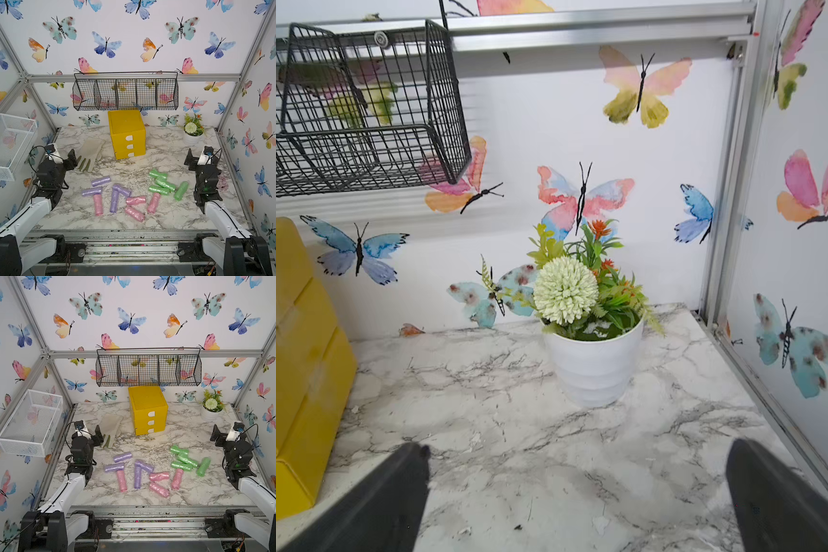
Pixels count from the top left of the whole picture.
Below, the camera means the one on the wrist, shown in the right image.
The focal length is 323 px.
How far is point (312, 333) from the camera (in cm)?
38.2
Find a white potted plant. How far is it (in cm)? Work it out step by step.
Pixel: (594, 361)
Opposite edges: (543, 329), (635, 285)
Size in pixels = √((635 - 543)² + (329 - 285)²) = 102 px
Real size ≈ 10.8 cm
Distance from the camera = focal length × real size / size in pixels = 323 × 10.8 / 102 = 34.2 cm
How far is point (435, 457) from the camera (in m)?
0.367
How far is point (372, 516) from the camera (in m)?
0.072
